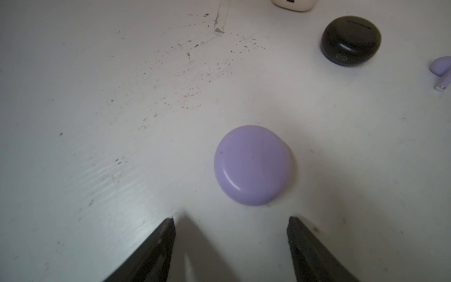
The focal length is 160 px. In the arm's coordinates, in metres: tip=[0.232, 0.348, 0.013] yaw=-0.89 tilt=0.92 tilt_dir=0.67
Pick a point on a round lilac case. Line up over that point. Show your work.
Round lilac case: at (252, 160)
Spot straight below the gripper: (229, 226)
Gap right in the picture: about 0.015 m
Gap up in the picture: about 0.034 m
Picture right, in the arm's axes = (cos(yaw), sin(yaw)) = (cos(-0.89), sin(-0.89)) = (0.629, -0.777)
Picture up, in the arm's axes = (-sin(yaw), cos(yaw)) = (0.777, 0.629)
Move = gap right * picture right + gap up * picture up = 0.015 * (0.629, -0.777) + 0.034 * (0.777, 0.629) = (0.036, 0.010) m
Goal = tip + move = (0.232, 0.348) + (0.036, 0.010) = (0.268, 0.358) m
Distance to move = sqrt(0.036^2 + 0.010^2) = 0.037 m
Lined up to begin with (within 0.02 m)? 0.037 >= 0.02, so no
